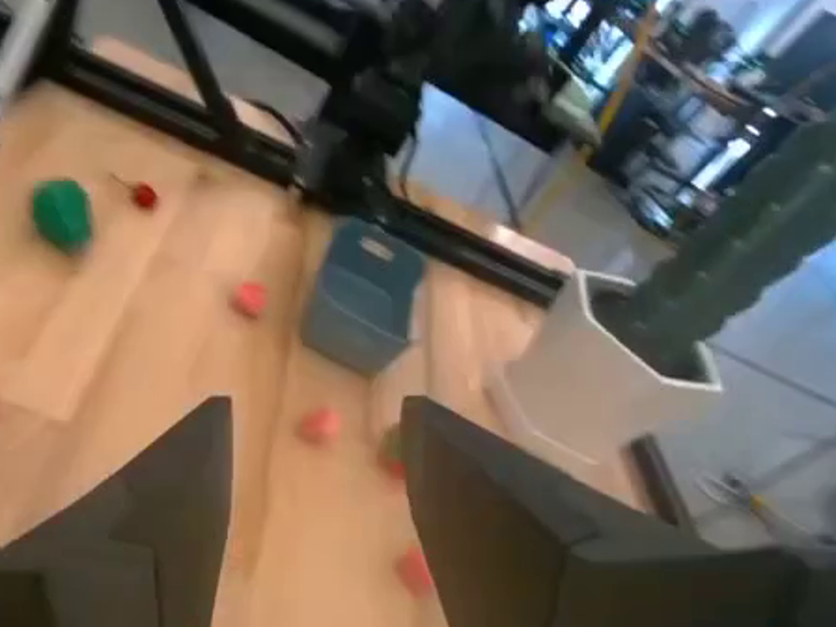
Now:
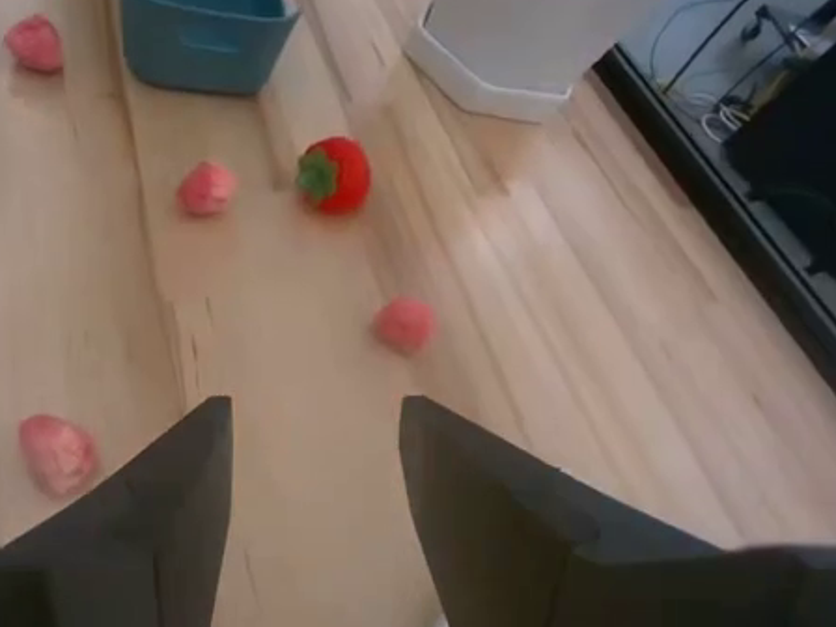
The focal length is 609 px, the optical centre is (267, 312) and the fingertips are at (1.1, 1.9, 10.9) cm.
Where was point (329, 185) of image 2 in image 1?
[398, 455]
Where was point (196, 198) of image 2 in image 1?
[311, 427]
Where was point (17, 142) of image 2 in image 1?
[218, 350]
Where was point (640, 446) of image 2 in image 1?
out of view
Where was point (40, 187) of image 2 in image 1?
[221, 381]
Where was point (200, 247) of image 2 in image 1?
[302, 458]
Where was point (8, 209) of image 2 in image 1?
[199, 387]
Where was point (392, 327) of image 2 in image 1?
[409, 568]
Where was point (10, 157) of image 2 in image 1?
[211, 357]
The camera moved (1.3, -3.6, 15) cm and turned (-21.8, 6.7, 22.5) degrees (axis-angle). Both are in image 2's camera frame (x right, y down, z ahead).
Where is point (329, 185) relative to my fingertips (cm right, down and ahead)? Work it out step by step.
In image 1: (398, 455)
Lens distortion: small
With the camera's turn undone = (398, 455) rotated by (21.8, -6.7, -22.5) degrees = (324, 179)
Parallax in y = 179 - 185 = -6 px, too small to triangulate
Estimated depth ≈ 31.8 cm
Right of the camera = (x - centre x) · depth / focal length = (329 - 267) · 31.8 / 609 = 3.2 cm
Down from the camera = (y - centre y) · depth / focal length = (185 - 312) · 31.8 / 609 = -6.6 cm
Offset = (right, down, depth) - fingertips = (3.2, -6.6, 31.8) - (1.1, 1.9, 10.9) = (2.1, -8.5, 20.9) cm
Between the fingers? no
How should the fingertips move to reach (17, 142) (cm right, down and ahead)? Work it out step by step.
In image 1: (218, 350)
Lens distortion: small
With the camera's turn undone = (218, 350) rotated by (21.8, -6.7, -22.5) degrees = (115, 148)
Parallax in x = 115 - 17 = 98 px
Pixels from centre = 115 - 267 = -152 px
Depth = (focal length · move right - pixels from centre · move ahead) / parallax = (609 · 1.3 - (-152) · 15) / 98 = (791.7 - (-2280)) / 98 = 3071.7 / 98 = 31.3 cm
Right of the camera = (x - centre x) · depth / focal length = (17 - 267) · 31.3 / 609 = -12.8 cm
Down from the camera = (y - centre y) · depth / focal length = (142 - 312) · 31.3 / 609 = -8.7 cm
Offset = (right, down, depth) - fingertips = (-12.8, -8.7, 31.3) - (1.1, 1.9, 10.9) = (-13.9, -10.6, 20.4) cm
Between the fingers? no
